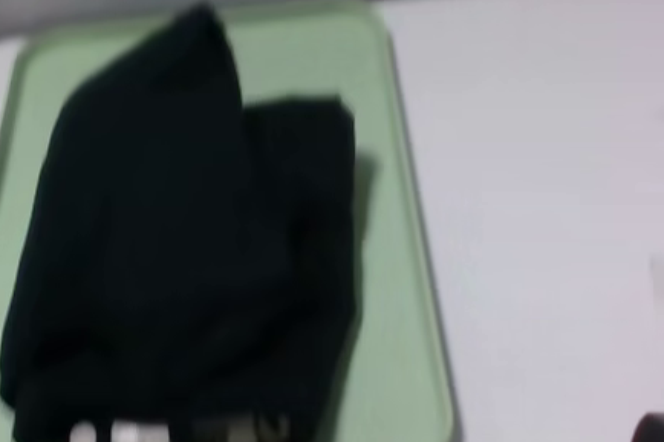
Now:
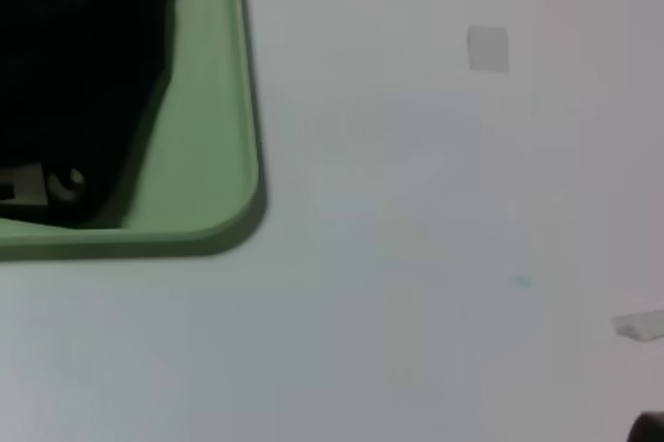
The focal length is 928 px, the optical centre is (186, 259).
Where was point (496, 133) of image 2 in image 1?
out of view
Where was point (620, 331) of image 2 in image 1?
out of view
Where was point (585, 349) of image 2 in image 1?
out of view
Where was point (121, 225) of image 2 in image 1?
out of view
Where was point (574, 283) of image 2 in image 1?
out of view
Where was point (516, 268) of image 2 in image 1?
out of view
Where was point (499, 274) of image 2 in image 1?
out of view
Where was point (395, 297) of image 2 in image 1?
out of view
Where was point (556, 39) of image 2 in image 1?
out of view
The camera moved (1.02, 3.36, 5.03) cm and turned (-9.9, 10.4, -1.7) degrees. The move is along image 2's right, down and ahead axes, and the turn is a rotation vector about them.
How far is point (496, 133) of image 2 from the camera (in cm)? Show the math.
In image 1: out of view, so can't triangulate
Depth ≈ 42.6 cm
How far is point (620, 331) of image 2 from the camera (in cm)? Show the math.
In image 1: out of view, so can't triangulate
Depth ≈ 37.7 cm
